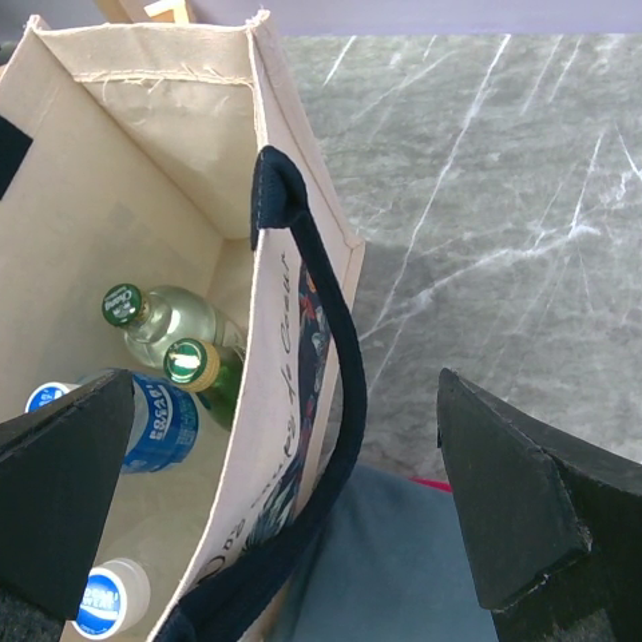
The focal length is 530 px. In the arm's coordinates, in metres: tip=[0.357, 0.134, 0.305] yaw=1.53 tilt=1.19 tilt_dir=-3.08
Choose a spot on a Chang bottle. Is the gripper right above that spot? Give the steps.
Chang bottle: at (154, 317)
Going straight down, the gripper lands at: (385, 447)
Gap right in the picture ≈ -0.126 m
Gap up in the picture ≈ 0.071 m
Picture right, in the arm's axes = (cos(yaw), sin(yaw)) = (cos(1.53), sin(1.53)) = (0.041, 0.999)
Picture up, in the arm's axes = (-sin(yaw), cos(yaw)) = (-0.999, 0.041)
Move = gap right × picture right + gap up × picture up = -0.126 × (0.041, 0.999) + 0.071 × (-0.999, 0.041) = (-0.076, -0.123) m
Target = tip + move = (0.357, 0.134) + (-0.076, -0.123) = (0.281, 0.011) m
Distance to move = √((-0.076)² + (-0.123)²) = 0.145 m
Lined up (within 0.02 m)? 0.145 ≥ 0.02, so no
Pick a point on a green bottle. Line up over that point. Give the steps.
Green bottle: at (202, 368)
Going straight down, the gripper lands at: (385, 447)
Gap right in the picture ≈ -0.075 m
Gap up in the picture ≈ 0.029 m
Picture right, in the arm's axes = (cos(yaw), sin(yaw)) = (cos(1.53), sin(1.53)) = (0.041, 0.999)
Picture up, in the arm's axes = (-sin(yaw), cos(yaw)) = (-0.999, 0.041)
Move = gap right × picture right + gap up × picture up = -0.075 × (0.041, 0.999) + 0.029 × (-0.999, 0.041) = (-0.032, -0.074) m
Target = tip + move = (0.357, 0.134) + (-0.032, -0.074) = (0.325, 0.060) m
Distance to move = √((-0.032)² + (-0.074)²) = 0.081 m
Lined up before moving (within 0.02 m)? 0.081 ≥ 0.02, so no
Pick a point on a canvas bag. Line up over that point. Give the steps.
Canvas bag: at (149, 119)
Going straight down, the gripper lands at: (385, 447)
Gap right in the picture ≈ -0.111 m
Gap up in the picture ≈ 0.178 m
Picture right, in the arm's axes = (cos(yaw), sin(yaw)) = (cos(1.53), sin(1.53)) = (0.041, 0.999)
Picture up, in the arm's axes = (-sin(yaw), cos(yaw)) = (-0.999, 0.041)
Move = gap right × picture right + gap up × picture up = -0.111 × (0.041, 0.999) + 0.178 × (-0.999, 0.041) = (-0.182, -0.104) m
Target = tip + move = (0.357, 0.134) + (-0.182, -0.104) = (0.175, 0.030) m
Distance to move = √((-0.182)² + (-0.104)²) = 0.210 m
Lined up before moving (within 0.02 m)? 0.210 ≥ 0.02, so no
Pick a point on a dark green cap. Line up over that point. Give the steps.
Dark green cap: at (122, 301)
Going straight down, the gripper lands at: (385, 447)
Gap right in the picture ≈ -0.138 m
Gap up in the picture ≈ 0.076 m
Picture right, in the arm's axes = (cos(yaw), sin(yaw)) = (cos(1.53), sin(1.53)) = (0.041, 0.999)
Picture up, in the arm's axes = (-sin(yaw), cos(yaw)) = (-0.999, 0.041)
Move = gap right × picture right + gap up × picture up = -0.138 × (0.041, 0.999) + 0.076 × (-0.999, 0.041) = (-0.082, -0.135) m
Target = tip + move = (0.357, 0.134) + (-0.082, -0.135) = (0.275, -0.001) m
Distance to move = √((-0.082)² + (-0.135)²) = 0.158 m
Lined up before moving (within 0.02 m)? 0.158 ≥ 0.02, so no
